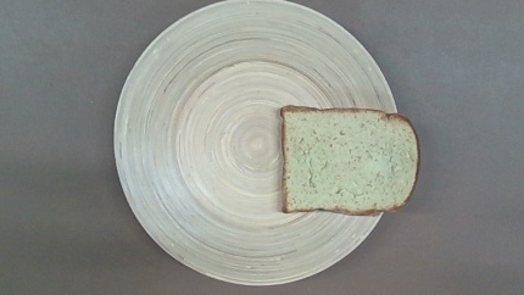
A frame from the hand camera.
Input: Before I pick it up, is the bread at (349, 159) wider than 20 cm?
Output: no
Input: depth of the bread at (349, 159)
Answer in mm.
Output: The camera is 493 mm from the bread at (349, 159).
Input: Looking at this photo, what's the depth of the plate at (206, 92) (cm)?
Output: Around 51 cm.
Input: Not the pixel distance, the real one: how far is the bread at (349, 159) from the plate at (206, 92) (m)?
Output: 0.17 m or so.
